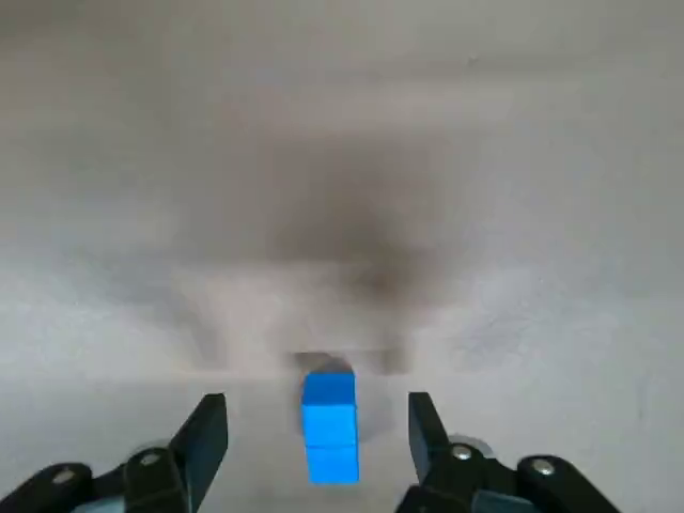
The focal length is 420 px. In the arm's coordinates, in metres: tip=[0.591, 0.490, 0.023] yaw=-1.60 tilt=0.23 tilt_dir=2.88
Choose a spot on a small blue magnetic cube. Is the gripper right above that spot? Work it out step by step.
Small blue magnetic cube: at (327, 426)
Spot straight below the gripper: (320, 403)
Error right in the picture ≈ 0.003 m
Error up in the picture ≈ -0.003 m
Picture right, in the arm's axes = (cos(yaw), sin(yaw)) = (cos(-1.60), sin(-1.60)) = (-0.029, -1.000)
Picture up, in the arm's axes = (-sin(yaw), cos(yaw)) = (1.000, -0.029)
Move = error right × picture right + error up × picture up = 0.003 × (-0.029, -1.000) + (-0.003) × (1.000, -0.029) = (-0.003, -0.003) m
Goal = tip + move = (0.591, 0.490) + (-0.003, -0.003) = (0.588, 0.487) m
Distance to move = √((-0.003)² + (-0.003)²) = 0.004 m
Lined up (within 0.02 m)? 0.004 < 0.02, so yes
